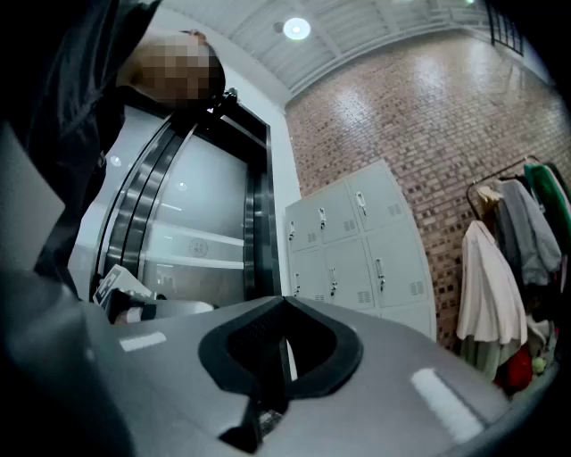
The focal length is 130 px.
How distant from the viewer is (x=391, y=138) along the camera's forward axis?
113.0 centimetres

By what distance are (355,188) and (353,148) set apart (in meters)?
0.968

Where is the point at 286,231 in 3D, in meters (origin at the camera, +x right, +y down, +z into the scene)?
(0.003, 0.035, 1.189)

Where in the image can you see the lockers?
(358,251)

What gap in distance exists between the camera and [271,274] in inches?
36.77

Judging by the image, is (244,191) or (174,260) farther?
(244,191)

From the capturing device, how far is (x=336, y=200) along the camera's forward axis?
0.945 m

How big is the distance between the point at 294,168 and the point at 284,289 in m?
1.721

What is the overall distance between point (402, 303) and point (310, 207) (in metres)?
0.898

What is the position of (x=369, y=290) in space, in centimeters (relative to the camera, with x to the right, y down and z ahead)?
(47.4, 35.8, 65.5)

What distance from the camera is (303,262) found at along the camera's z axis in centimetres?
99.5

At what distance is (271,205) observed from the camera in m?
1.181

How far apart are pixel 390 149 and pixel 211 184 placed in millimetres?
1835

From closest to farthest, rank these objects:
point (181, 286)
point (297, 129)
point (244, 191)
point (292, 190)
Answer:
point (181, 286)
point (244, 191)
point (292, 190)
point (297, 129)

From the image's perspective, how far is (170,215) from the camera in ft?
2.384

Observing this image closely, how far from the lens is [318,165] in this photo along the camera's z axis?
5.634ft

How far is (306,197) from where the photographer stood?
114.2cm

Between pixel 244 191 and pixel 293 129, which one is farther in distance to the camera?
pixel 293 129
